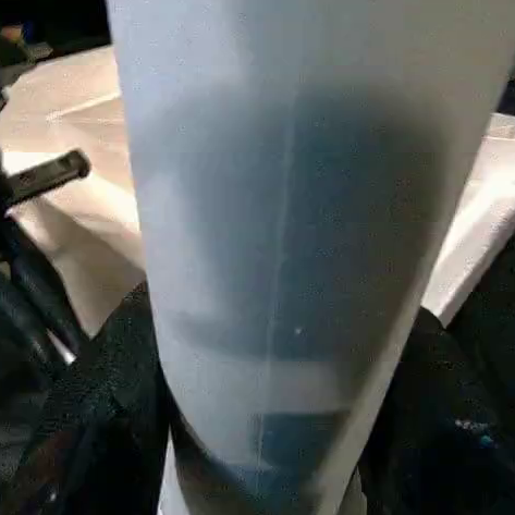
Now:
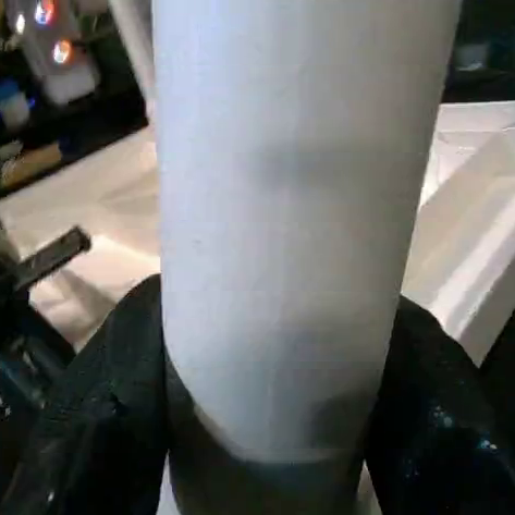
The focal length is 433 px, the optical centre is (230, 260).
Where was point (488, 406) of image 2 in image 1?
on the gripper
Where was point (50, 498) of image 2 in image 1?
on the gripper
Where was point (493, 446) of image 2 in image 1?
on the gripper
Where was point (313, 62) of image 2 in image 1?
out of view
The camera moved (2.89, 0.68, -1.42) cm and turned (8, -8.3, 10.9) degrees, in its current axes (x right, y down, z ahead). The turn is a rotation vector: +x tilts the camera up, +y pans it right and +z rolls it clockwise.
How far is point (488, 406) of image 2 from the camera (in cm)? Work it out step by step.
Match in image 1: it moves with the camera, so can't triangulate
Estimated depth ≈ 6.3 cm
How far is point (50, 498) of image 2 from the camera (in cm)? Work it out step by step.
Match in image 1: it moves with the camera, so can't triangulate
Estimated depth ≈ 5.3 cm
